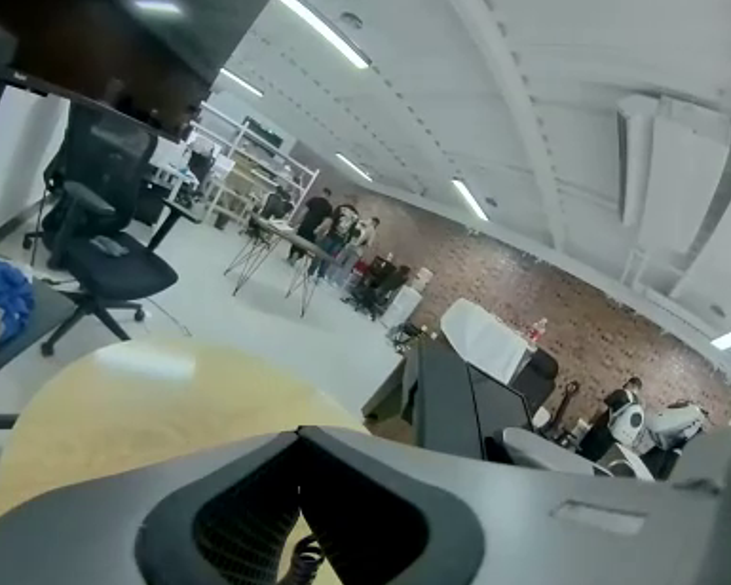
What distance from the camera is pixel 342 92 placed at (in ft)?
11.292

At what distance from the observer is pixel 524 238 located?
422.8 centimetres

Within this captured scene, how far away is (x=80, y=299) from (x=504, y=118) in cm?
344.6

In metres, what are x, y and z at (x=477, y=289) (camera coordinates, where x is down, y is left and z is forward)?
(-0.033, -1.699, 4.393)

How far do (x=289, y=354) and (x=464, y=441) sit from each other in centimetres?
198.6

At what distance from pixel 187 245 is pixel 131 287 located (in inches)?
77.13

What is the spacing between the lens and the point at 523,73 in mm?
1762

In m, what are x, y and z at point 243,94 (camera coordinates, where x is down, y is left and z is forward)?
(-3.160, 1.761, 3.608)

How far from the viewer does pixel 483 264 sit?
444.2 cm

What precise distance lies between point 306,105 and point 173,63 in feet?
14.422

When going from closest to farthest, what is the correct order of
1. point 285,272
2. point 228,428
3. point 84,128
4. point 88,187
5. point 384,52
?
point 228,428 < point 84,128 < point 88,187 < point 384,52 < point 285,272

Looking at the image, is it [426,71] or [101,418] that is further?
[426,71]

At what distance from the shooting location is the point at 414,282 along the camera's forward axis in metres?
4.770

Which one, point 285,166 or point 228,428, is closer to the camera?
point 228,428

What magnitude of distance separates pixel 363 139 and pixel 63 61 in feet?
16.378

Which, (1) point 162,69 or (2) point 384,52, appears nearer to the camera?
(1) point 162,69

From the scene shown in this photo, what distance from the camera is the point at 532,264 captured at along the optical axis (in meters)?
4.120

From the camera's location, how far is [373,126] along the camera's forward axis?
4.100 m

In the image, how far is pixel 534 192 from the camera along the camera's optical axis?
133.19 inches

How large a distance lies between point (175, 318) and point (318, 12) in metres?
2.474

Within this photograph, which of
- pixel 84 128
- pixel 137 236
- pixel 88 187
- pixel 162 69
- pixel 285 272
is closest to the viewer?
pixel 162 69

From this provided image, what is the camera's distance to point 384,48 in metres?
2.237

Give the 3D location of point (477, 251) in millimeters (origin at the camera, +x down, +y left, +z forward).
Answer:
(-622, -1778, 4541)
